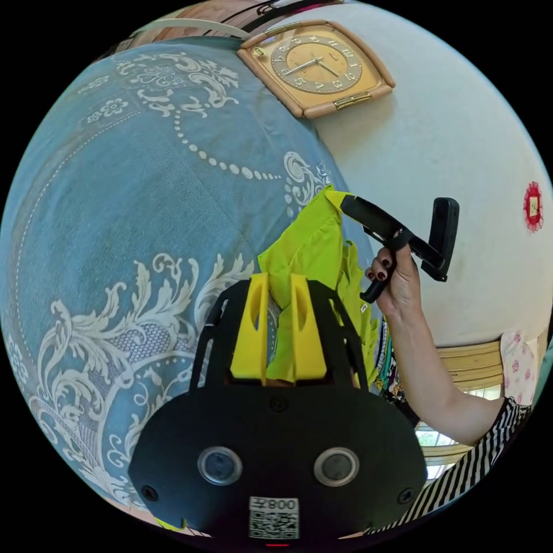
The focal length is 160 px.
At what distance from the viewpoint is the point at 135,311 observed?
101 millimetres

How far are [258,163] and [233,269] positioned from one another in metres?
0.191

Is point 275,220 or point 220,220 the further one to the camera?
point 275,220

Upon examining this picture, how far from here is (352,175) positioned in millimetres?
543

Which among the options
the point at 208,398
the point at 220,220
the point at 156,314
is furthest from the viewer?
the point at 220,220

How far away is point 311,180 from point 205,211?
30.4 cm

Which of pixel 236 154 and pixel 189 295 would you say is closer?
pixel 189 295

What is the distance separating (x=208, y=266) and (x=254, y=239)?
0.246 ft

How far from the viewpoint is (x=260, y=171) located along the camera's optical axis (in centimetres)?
22.7

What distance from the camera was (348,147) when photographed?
0.463 metres

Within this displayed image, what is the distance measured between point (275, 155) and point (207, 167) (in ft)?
0.535

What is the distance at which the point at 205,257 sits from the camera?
15.5 cm

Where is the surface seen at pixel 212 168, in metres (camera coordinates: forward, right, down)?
(0.166, -0.085, -0.145)

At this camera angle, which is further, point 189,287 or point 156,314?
point 189,287

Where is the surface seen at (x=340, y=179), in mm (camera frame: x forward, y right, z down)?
(530, 240, -400)

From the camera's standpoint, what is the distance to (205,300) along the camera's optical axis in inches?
5.87

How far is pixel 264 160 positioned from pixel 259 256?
0.183m

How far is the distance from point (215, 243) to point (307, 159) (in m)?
0.360

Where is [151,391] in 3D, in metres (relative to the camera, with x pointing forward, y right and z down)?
(0.095, -0.112, 0.096)

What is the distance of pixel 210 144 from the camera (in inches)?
6.36

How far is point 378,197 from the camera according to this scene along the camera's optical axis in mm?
561

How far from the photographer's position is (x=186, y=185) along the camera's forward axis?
143mm

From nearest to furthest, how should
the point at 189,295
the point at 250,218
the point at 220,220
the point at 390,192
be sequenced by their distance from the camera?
the point at 189,295 → the point at 220,220 → the point at 250,218 → the point at 390,192
